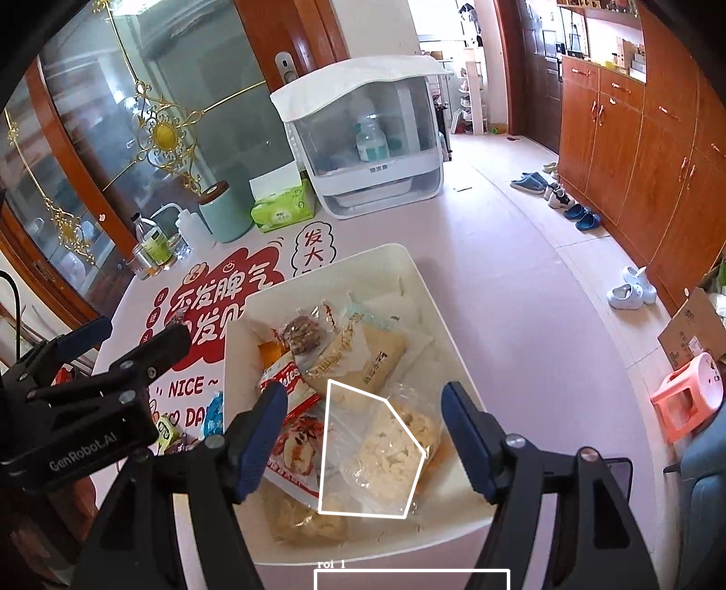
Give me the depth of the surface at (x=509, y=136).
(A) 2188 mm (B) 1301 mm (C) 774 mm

(A)

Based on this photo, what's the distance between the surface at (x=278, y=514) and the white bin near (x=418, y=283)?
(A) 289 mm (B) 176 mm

(A)

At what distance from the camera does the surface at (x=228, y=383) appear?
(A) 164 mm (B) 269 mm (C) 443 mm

(B)

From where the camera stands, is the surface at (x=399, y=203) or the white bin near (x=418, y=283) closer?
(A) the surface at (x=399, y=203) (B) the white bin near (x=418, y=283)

(B)

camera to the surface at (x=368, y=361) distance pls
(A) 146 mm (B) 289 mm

(B)

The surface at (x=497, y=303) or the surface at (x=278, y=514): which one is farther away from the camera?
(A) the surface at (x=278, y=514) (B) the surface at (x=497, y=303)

(B)

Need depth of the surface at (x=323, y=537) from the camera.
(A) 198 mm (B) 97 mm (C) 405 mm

(A)

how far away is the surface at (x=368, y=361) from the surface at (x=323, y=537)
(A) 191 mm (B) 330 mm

(A)

